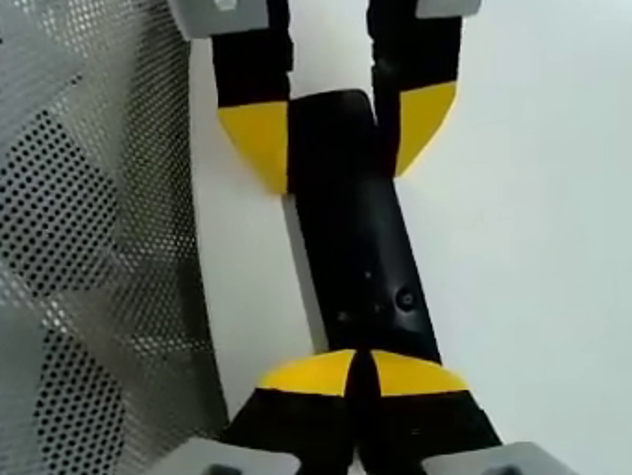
[INFO] the spot at (268, 427) distance from viewpoint: 74mm
[INFO] lens-to-spot at (291, 394) distance: 86mm
[INFO] the spot at (479, 196) z-depth: 155mm
[INFO] depth of the spot at (597, 209): 157mm
[INFO] measured distance the spot at (291, 394) to the spot at (313, 24): 159mm
[INFO] the spot at (244, 265) distance from viewpoint: 146mm
[INFO] measured depth of the spot at (313, 24): 166mm
